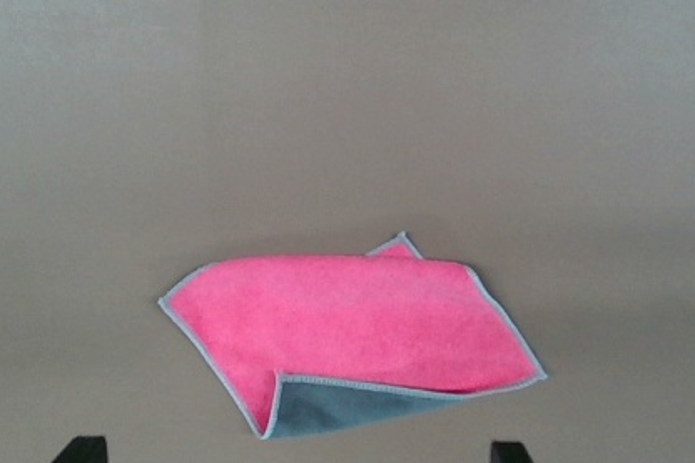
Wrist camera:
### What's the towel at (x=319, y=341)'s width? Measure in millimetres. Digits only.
149

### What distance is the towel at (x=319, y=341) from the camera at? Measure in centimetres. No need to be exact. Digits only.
56

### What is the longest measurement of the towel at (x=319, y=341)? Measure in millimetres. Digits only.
258

